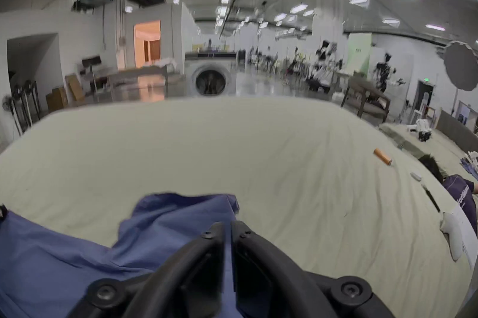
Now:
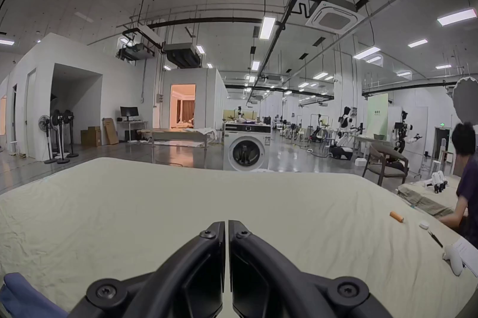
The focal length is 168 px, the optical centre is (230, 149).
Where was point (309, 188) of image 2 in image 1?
[270, 113]
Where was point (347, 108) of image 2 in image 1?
[325, 42]
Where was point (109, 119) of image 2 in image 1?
[71, 76]
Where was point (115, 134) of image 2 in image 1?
[80, 89]
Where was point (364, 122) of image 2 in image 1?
[343, 58]
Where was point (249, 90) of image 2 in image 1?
[221, 24]
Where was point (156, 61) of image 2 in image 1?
[115, 5]
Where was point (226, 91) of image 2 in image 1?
[196, 26]
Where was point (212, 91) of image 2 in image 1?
[178, 25]
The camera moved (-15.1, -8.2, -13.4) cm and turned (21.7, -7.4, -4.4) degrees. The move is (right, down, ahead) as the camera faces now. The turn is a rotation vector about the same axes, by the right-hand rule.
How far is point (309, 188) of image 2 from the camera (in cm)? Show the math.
Match in image 1: (270, 113)
Lens distortion: too large to triangulate
Depth ≈ 79.1 cm
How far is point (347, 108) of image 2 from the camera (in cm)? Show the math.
Match in image 1: (325, 42)
Lens distortion: too large to triangulate
Depth ≈ 412.0 cm
